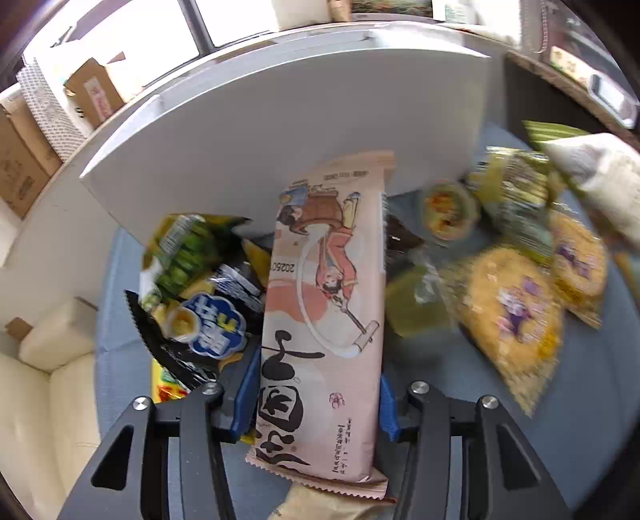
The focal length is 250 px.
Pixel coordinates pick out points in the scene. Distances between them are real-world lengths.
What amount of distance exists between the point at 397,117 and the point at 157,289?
0.171 meters

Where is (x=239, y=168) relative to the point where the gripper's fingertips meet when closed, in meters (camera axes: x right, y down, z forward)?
(-0.045, -0.099, 0.001)

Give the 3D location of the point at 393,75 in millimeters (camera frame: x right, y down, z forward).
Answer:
(43, -112, 98)

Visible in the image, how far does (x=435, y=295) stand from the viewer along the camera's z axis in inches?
4.76

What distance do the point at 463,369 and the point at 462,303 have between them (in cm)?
3.9

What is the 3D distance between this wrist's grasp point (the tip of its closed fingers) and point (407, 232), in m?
0.092

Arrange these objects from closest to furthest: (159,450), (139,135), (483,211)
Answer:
(159,450), (139,135), (483,211)

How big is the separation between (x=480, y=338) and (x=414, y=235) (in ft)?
0.258

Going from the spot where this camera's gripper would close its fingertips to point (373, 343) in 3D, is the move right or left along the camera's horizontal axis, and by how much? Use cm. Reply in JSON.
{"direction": "right", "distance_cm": 2.3}

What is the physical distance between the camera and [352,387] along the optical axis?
0.089 m

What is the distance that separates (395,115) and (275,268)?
117mm

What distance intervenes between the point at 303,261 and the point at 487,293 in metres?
0.103

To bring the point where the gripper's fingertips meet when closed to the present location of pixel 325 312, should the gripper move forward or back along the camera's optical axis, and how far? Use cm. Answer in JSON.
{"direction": "back", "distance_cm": 2.8}

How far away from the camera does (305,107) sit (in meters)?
0.109

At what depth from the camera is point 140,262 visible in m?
0.213

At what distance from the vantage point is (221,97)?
0.092 meters

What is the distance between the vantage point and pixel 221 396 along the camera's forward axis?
7.4cm

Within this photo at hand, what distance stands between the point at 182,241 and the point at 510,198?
0.639ft

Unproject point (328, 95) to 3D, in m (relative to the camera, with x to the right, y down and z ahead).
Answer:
(0.007, -0.097, 0.105)

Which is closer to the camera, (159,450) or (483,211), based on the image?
(159,450)

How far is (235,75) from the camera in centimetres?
21.2

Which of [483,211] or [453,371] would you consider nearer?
[453,371]

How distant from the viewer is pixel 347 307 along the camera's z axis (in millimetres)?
100

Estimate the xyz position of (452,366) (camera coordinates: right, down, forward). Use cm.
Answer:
(7.8, 5.1, 11.8)

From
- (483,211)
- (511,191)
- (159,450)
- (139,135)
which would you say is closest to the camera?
(159,450)

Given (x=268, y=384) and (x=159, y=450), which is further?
(x=268, y=384)

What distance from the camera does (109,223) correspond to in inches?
13.66
